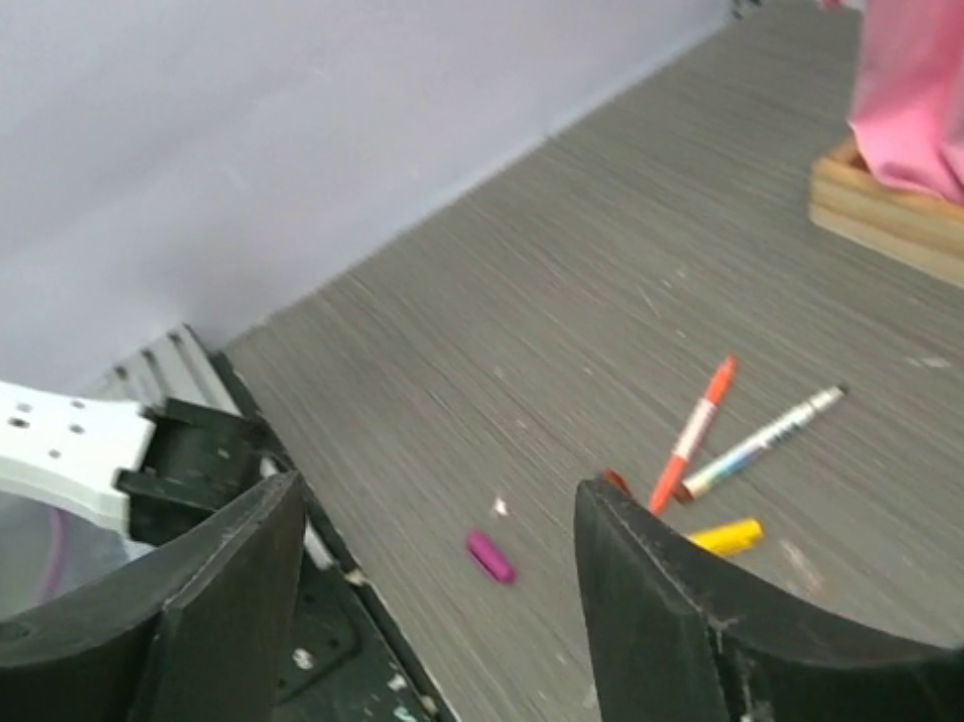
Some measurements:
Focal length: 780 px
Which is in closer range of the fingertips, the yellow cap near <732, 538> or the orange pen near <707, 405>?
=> yellow cap
